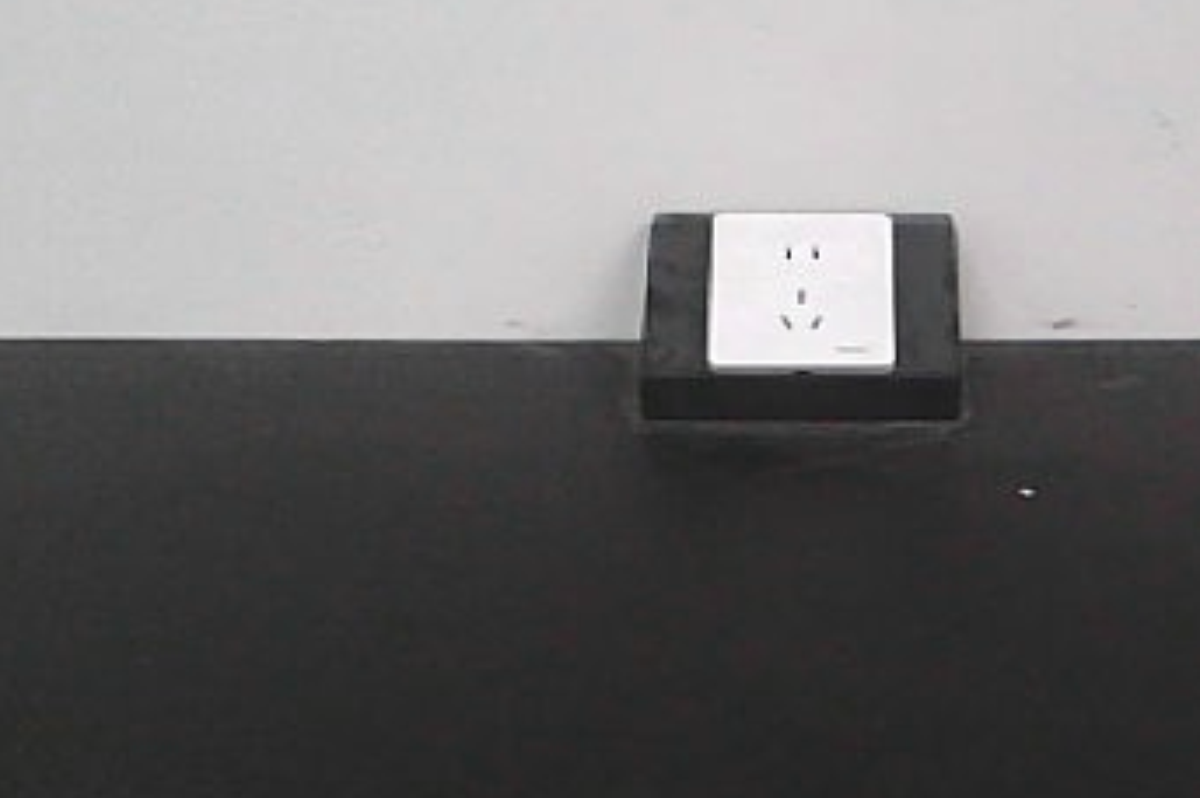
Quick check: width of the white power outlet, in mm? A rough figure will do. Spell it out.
eighty-four millimetres
